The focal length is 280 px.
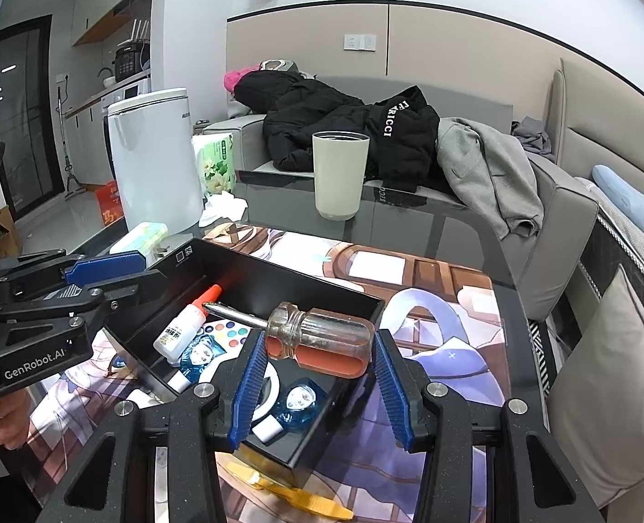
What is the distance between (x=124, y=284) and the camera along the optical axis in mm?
128

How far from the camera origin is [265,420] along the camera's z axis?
16.1 centimetres

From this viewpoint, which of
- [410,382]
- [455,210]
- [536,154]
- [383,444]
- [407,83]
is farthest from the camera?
[407,83]

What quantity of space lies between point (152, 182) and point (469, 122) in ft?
2.829

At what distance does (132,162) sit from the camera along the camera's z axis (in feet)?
1.027

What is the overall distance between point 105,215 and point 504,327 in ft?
5.494

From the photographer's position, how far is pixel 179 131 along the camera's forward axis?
33.7cm

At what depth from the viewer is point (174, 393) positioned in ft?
0.368

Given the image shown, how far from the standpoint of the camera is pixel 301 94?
98.8 centimetres

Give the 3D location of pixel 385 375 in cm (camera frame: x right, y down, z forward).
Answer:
(2.3, 4.0, 9.2)

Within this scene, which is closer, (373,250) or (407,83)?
(373,250)

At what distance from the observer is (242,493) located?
125 millimetres

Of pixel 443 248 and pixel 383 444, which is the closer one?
pixel 383 444

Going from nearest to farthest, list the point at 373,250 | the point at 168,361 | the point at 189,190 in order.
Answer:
the point at 168,361 < the point at 373,250 < the point at 189,190

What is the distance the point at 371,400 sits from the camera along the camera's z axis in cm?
18.8

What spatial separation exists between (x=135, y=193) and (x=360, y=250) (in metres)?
0.338

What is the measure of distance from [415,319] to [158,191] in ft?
1.245

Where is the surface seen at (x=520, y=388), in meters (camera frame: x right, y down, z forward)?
(0.177, 0.111, 0.185)

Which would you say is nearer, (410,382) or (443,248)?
(410,382)

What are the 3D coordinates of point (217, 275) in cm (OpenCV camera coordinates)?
(-9.5, 1.2, 24.4)

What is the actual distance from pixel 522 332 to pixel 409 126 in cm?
66.0

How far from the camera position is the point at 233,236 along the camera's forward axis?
38.2 cm

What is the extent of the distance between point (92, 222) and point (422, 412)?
219.3 cm
